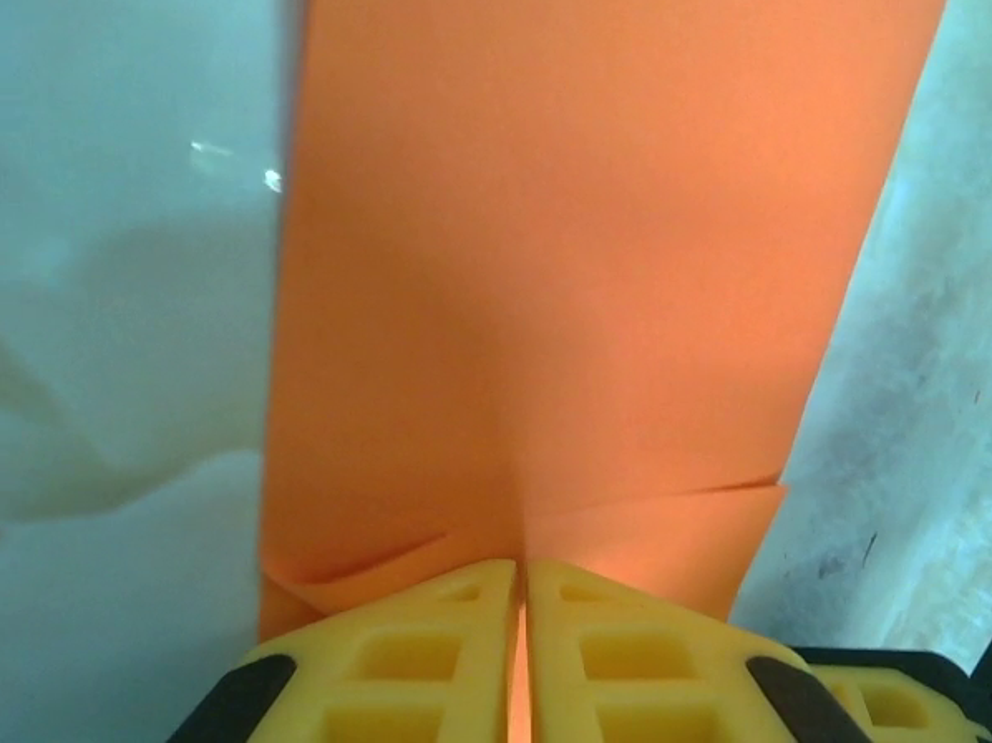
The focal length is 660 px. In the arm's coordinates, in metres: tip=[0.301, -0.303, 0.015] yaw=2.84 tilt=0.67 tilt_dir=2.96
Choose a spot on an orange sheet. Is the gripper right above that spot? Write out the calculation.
Orange sheet: at (586, 169)
Spot straight below the gripper: (515, 584)
Offset right in the picture ≈ 0.010 m
Offset up in the picture ≈ 0.058 m
Picture right, in the arm's axes = (cos(yaw), sin(yaw)) = (cos(2.84), sin(2.84)) = (-0.955, 0.297)
Picture up, in the arm's axes = (-sin(yaw), cos(yaw)) = (-0.297, -0.955)
Move = offset right × picture right + offset up × picture up = 0.010 × (-0.955, 0.297) + 0.058 × (-0.297, -0.955) = (-0.027, -0.052) m
New position = tip + move = (0.301, -0.303) + (-0.027, -0.052) = (0.274, -0.355) m
Length of the move = √((-0.027)² + (-0.052)²) = 0.059 m
Lined up (within 0.02 m)? 0.059 ≥ 0.02, so no
